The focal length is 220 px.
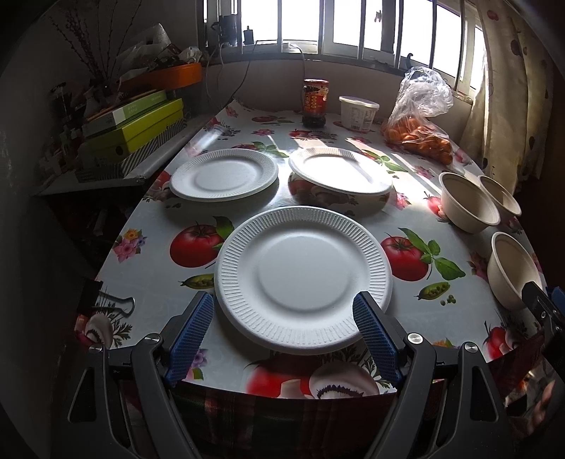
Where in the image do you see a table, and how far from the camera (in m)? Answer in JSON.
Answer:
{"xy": [149, 268], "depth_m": 0.219}

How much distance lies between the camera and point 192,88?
595 mm

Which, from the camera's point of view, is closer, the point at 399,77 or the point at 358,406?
the point at 358,406

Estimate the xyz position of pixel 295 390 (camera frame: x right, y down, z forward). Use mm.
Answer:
(11, 117, 136)

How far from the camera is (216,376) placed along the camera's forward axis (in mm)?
144

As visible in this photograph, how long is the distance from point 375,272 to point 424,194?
229 millimetres

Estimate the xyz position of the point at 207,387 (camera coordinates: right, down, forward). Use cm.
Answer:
(-5.9, 12.0, 13.5)

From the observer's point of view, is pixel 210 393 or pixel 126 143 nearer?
pixel 210 393

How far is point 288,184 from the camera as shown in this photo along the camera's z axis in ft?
1.080

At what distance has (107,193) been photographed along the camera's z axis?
2.159 feet

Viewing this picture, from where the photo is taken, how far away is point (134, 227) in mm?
263

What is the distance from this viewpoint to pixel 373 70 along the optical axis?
1.772ft

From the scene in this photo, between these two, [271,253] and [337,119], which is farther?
[337,119]

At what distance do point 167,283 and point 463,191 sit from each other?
479 mm

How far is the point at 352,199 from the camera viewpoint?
0.305 m

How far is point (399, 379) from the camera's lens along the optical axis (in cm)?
5.7

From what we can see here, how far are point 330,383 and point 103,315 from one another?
24.1 centimetres

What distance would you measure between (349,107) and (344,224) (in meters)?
0.428
